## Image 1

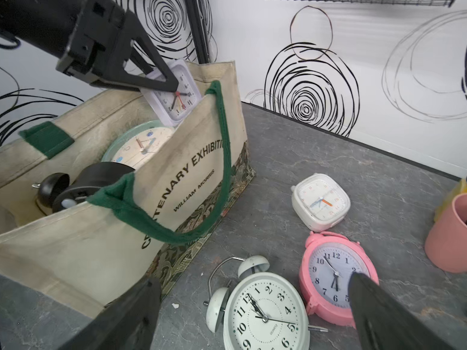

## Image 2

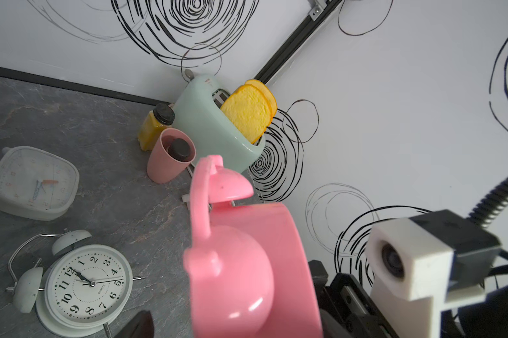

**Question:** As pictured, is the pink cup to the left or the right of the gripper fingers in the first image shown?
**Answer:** Right

